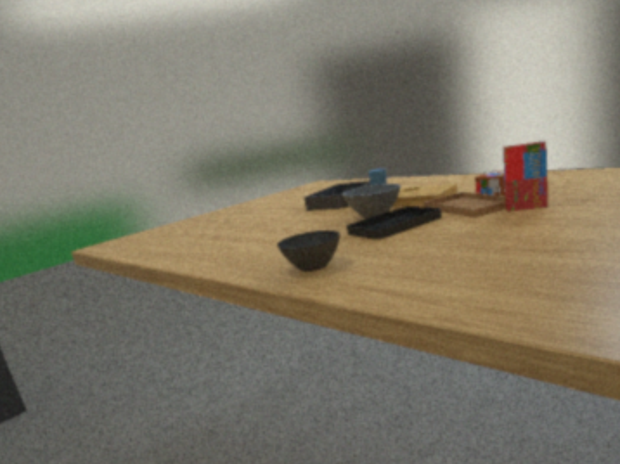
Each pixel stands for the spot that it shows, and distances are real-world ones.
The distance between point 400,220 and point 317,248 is 0.25 m.
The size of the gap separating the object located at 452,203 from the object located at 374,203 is 0.04 m.
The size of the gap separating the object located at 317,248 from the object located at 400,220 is 0.09 m.
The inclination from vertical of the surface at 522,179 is 0°.
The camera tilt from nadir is 78°.
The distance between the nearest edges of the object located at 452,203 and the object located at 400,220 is 0.02 m.
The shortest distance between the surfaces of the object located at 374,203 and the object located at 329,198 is 0.09 m.
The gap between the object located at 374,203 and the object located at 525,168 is 0.18 m.
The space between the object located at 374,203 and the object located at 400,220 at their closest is 0.02 m.
